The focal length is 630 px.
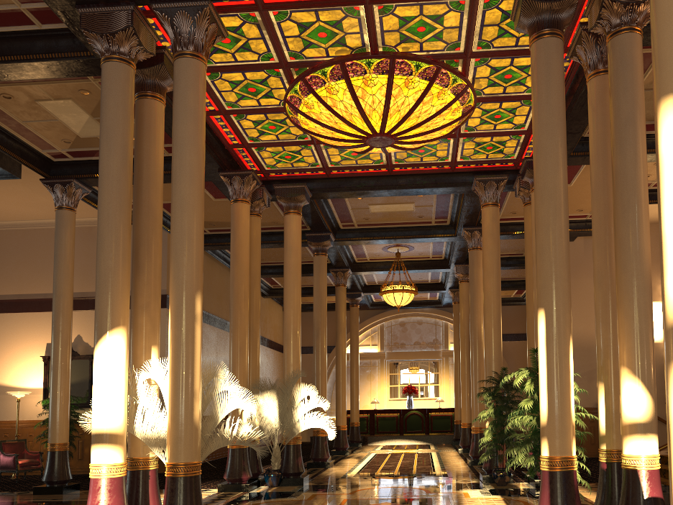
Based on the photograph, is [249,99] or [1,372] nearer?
[249,99]

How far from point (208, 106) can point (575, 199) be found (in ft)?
28.6

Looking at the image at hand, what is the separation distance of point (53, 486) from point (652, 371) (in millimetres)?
10292

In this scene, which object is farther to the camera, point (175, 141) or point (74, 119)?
point (74, 119)

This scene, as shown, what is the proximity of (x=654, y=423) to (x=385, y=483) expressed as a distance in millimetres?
6469

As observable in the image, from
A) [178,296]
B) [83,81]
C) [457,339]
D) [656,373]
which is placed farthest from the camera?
[457,339]

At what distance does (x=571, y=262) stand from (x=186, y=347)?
13.0 meters

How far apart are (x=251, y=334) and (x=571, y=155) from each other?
22.4ft

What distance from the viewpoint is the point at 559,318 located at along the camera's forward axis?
622 centimetres

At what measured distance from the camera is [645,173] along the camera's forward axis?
6507 millimetres

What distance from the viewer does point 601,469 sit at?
666 cm

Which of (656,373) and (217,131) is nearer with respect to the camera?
(217,131)

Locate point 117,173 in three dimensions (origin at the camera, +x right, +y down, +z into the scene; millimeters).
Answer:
(-2389, -831, 7293)

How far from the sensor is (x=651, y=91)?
9830mm

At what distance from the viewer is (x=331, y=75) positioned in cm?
915

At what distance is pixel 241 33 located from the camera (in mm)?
8575

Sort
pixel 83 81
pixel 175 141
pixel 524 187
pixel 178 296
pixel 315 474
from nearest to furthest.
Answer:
pixel 178 296
pixel 175 141
pixel 83 81
pixel 524 187
pixel 315 474

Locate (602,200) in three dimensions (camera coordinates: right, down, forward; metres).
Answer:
(3.11, -0.61, 7.31)

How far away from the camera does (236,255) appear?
1194cm

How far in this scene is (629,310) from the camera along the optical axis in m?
6.17

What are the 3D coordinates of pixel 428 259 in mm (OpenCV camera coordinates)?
(2951, 221, 20206)

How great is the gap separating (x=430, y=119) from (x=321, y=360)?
7.62 m

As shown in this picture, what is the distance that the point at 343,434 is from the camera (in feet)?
62.1
